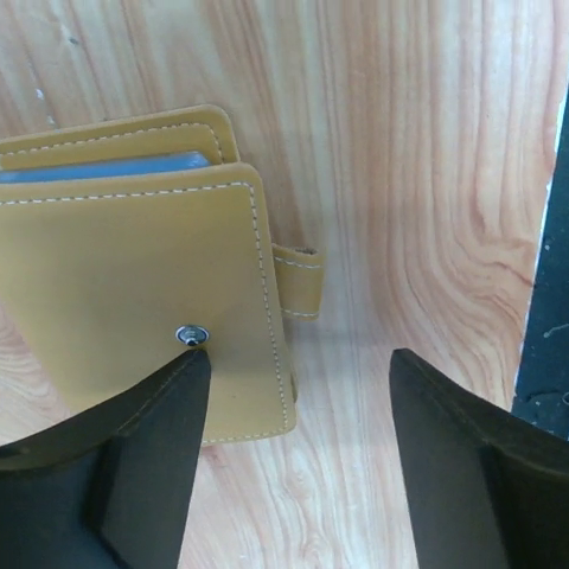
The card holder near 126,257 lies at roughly 4.7 inches from the camera.
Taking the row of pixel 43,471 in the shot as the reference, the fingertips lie above it.
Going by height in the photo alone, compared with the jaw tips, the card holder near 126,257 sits higher.
